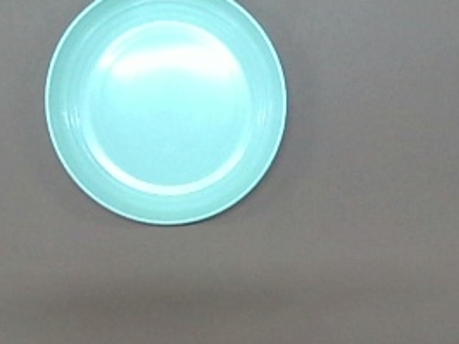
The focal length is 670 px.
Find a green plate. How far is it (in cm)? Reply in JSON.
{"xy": [168, 102], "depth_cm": 56.5}
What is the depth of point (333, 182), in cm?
58.3
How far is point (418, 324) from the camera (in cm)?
60.2
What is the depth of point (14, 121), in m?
0.571
